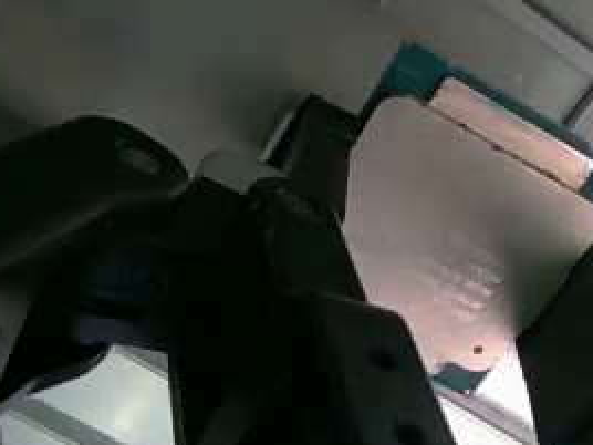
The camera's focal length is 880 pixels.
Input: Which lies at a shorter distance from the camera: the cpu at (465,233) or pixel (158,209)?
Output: pixel (158,209)
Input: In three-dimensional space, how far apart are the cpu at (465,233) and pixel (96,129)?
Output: 6.2 cm
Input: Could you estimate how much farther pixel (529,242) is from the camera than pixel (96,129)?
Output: 2.9 cm
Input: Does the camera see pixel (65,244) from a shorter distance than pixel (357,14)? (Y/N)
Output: Y
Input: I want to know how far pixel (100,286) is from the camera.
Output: 10.6 cm
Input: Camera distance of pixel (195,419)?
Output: 10.5 cm
